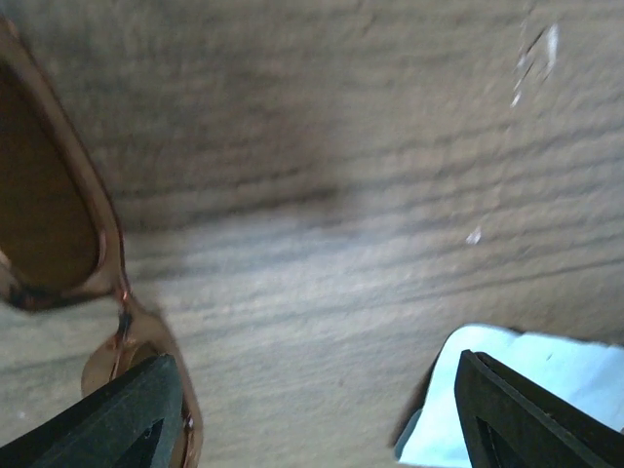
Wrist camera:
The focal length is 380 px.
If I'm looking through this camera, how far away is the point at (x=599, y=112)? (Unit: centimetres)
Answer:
12.9 centimetres
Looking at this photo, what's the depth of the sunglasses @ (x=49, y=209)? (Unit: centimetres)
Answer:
10.3 centimetres
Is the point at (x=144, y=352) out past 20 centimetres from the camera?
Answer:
No
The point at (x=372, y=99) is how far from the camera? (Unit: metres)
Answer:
0.111 metres
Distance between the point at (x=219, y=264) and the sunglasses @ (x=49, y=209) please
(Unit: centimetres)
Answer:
4.9 centimetres
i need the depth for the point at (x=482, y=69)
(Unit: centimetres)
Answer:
11.4 centimetres
